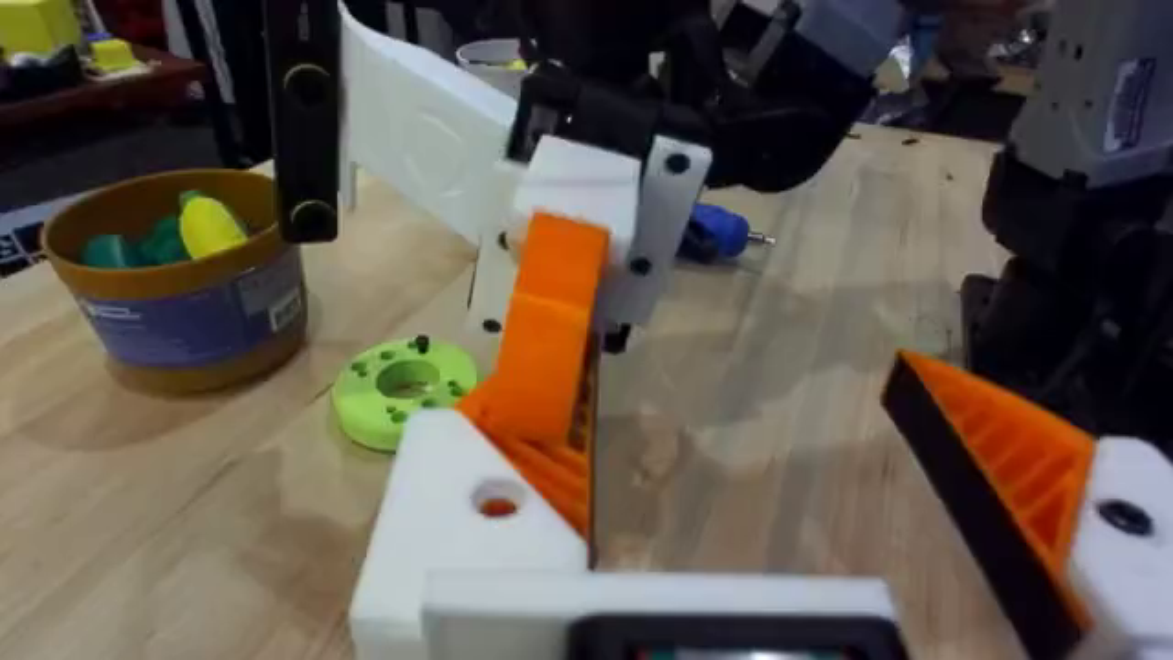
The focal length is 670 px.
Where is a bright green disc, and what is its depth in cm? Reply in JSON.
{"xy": [413, 374], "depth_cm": 42.7}
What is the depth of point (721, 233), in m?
0.55
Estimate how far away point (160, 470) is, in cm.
37.2
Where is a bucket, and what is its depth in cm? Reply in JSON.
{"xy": [197, 321], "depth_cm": 38.4}
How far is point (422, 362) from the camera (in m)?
0.42
